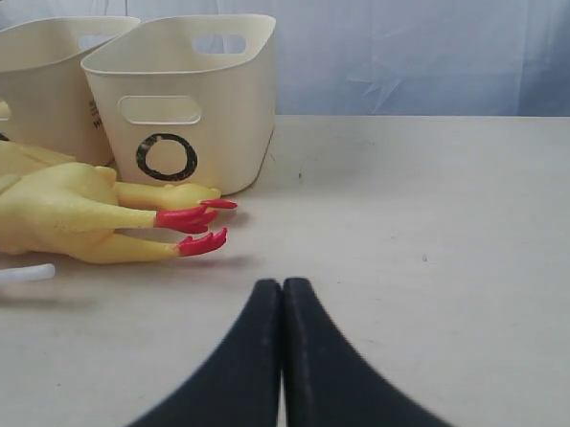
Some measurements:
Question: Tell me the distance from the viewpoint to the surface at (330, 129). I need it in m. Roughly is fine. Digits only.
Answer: 0.65

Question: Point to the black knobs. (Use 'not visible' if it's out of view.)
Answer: not visible

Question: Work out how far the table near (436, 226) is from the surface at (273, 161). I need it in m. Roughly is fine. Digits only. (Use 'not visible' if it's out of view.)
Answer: 0.22

